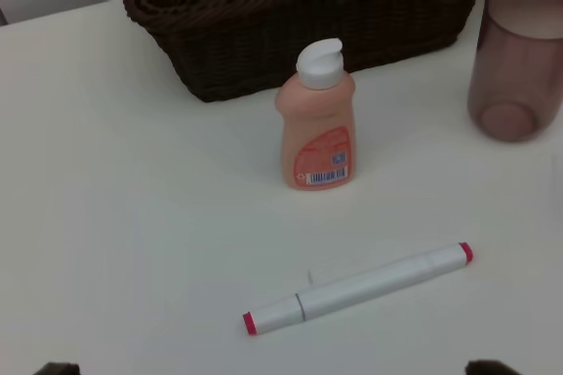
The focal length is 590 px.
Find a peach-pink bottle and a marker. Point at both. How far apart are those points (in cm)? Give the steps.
Peach-pink bottle: at (317, 118), depth ≈ 38.9 cm
Marker: at (357, 288), depth ≈ 38.4 cm
Difference across the image ≈ 11.4 cm
Depth difference = 38.9 - 38.4 = 0.5 cm
Distance = √(difference across the image² + depth difference²) = √(11.4² + 0.5²) = 11.4 cm
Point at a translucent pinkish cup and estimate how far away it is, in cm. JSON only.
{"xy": [515, 77], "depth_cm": 40.3}
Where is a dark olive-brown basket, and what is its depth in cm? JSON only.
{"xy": [261, 49], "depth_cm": 46.9}
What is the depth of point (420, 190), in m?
0.439
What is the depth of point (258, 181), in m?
0.457
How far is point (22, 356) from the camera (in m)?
0.388
